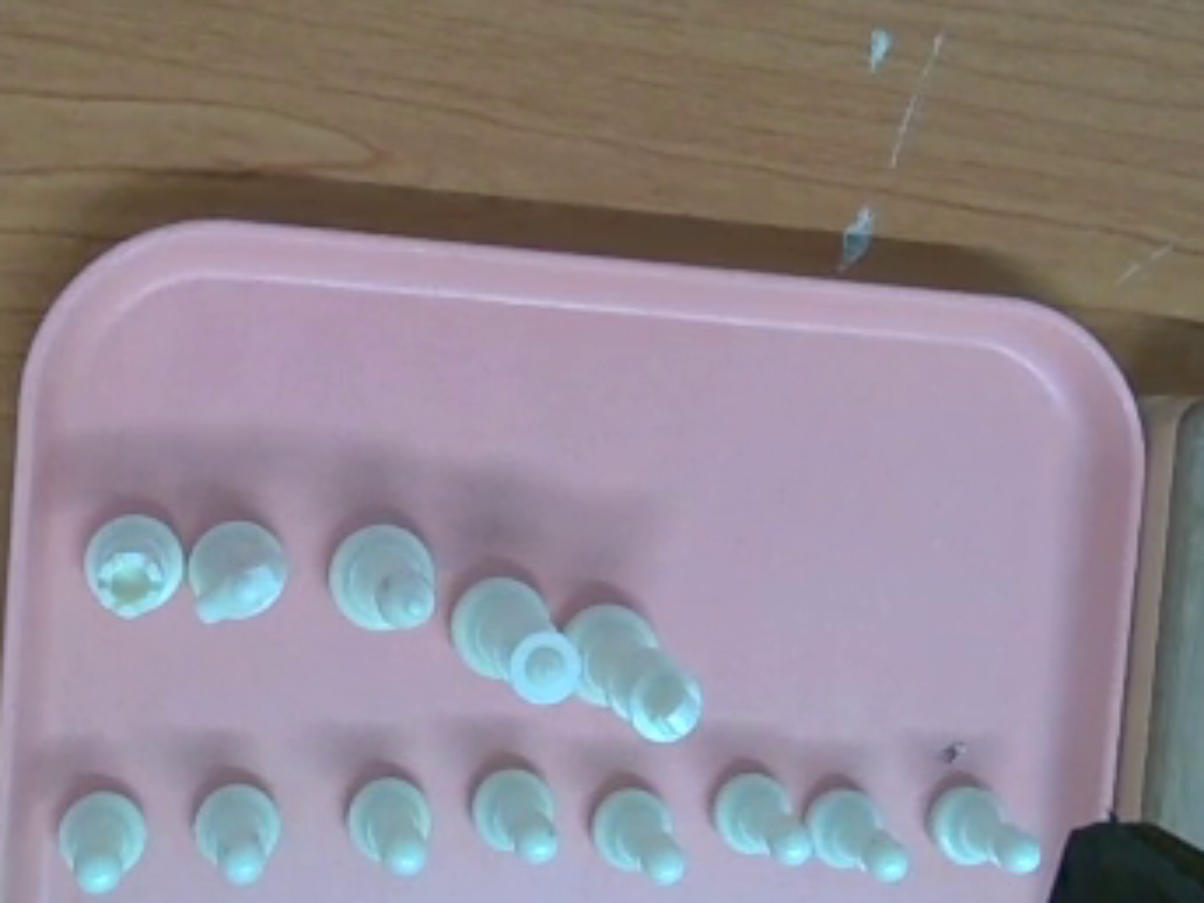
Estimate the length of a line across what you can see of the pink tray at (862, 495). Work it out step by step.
Physical size ~ 22.0 cm
Edges: (2, 729), (1106, 801)
Apparent size = sqrt((1106 - 2)**2 + (801 - 729)**2) = 1106 px
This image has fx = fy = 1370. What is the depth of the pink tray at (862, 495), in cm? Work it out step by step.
Distance from the camera = focal length * physical size / apparent size = 1370 * 22.0 / 1106 = 27.3 cm
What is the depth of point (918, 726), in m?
0.28
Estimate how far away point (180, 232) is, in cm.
24.2
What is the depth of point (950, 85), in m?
0.28
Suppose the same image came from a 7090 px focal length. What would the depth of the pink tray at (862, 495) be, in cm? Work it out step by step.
Distance from the camera = focal length * physical size / apparent size = 7090 * 22.0 / 1106 = 141.0 cm
